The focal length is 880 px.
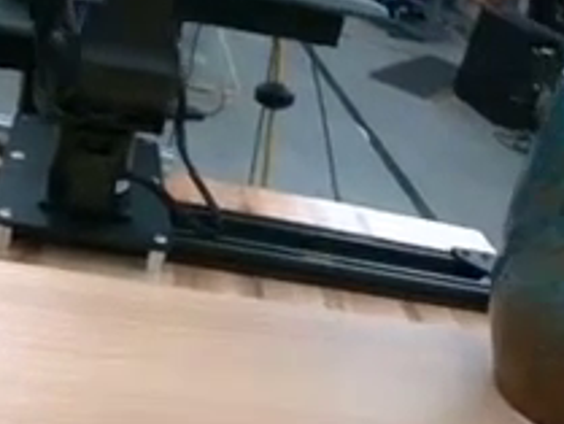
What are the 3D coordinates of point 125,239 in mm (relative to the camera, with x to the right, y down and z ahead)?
(-110, 21, 629)

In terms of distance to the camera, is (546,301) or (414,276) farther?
(414,276)

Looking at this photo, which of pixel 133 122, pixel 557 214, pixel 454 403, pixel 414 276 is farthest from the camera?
pixel 414 276

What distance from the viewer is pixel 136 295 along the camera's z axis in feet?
1.030

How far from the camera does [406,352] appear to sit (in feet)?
1.081

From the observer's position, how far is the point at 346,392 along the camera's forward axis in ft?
0.961

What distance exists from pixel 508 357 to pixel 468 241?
0.525m

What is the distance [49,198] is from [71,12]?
0.444 ft

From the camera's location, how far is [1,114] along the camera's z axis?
824 millimetres

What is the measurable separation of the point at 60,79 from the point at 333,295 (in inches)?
9.89

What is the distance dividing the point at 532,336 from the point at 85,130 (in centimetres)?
41.2

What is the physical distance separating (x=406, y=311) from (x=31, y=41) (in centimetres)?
50.0

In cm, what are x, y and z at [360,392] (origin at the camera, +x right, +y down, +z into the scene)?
(2.7, 6.2, 29.6)

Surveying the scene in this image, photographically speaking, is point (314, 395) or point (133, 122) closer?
point (314, 395)

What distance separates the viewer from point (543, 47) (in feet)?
12.785

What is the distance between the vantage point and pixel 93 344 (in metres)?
0.279

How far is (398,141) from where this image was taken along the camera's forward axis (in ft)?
11.773

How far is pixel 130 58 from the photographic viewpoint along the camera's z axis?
22.36 inches

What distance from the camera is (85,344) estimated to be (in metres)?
0.277

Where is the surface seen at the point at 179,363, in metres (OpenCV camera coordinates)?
(-0.033, 0.049, 0.282)

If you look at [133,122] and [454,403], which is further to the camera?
[133,122]

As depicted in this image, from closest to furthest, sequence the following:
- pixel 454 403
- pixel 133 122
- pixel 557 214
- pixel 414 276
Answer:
1. pixel 557 214
2. pixel 454 403
3. pixel 133 122
4. pixel 414 276

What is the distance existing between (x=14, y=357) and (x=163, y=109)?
0.346 metres
